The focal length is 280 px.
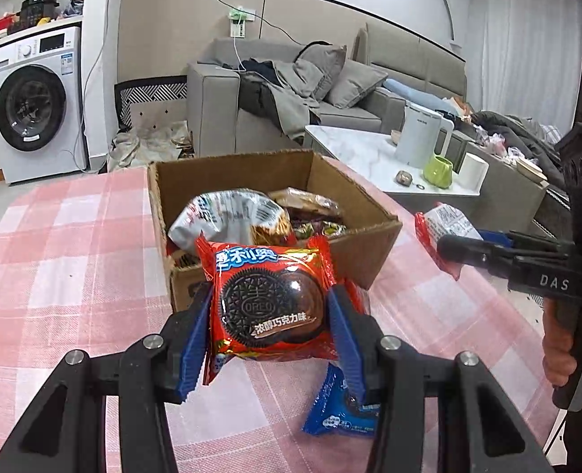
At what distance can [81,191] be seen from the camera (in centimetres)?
48.6

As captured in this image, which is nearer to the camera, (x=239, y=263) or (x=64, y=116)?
(x=239, y=263)

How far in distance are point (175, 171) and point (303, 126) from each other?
1420mm

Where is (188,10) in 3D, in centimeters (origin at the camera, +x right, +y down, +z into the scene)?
(-78.9, -179.7, 151.1)

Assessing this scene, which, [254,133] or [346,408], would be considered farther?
[254,133]

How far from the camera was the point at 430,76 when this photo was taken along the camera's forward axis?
2.647m

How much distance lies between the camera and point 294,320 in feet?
0.344

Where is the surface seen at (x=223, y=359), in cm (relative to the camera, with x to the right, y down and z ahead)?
(-2.6, 4.9, 9.9)

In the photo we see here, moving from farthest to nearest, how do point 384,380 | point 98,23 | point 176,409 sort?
1. point 98,23
2. point 176,409
3. point 384,380

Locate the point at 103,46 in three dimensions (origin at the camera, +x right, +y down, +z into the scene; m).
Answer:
(-1.175, -1.198, 1.119)

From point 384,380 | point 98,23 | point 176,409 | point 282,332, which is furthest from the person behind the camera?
point 98,23

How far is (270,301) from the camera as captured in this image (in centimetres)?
10.6

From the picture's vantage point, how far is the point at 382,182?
98.1 centimetres

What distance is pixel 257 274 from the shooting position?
0.362 feet

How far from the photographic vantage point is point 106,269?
0.350 meters

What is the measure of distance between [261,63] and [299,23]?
62.7 cm

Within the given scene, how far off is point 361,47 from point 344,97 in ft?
2.741

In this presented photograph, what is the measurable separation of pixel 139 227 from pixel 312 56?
2.032m

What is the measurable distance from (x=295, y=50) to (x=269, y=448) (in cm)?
249.9

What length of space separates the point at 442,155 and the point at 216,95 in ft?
4.372

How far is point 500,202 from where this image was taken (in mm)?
1131

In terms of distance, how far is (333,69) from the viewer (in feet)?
6.107

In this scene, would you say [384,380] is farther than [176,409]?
No
